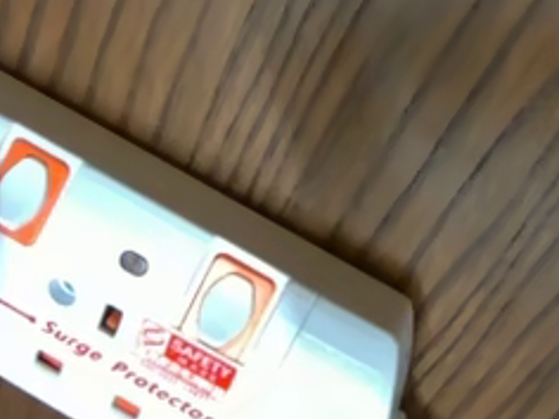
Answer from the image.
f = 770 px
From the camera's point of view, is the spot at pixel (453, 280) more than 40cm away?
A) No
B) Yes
A
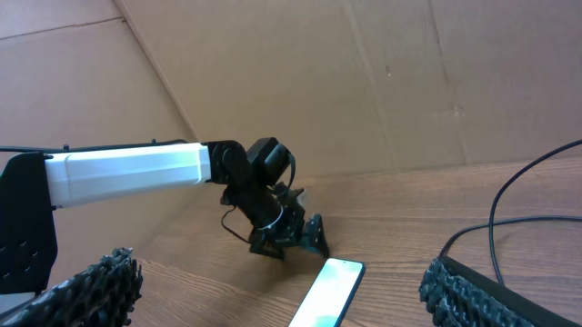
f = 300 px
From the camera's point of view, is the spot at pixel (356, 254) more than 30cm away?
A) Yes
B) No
A
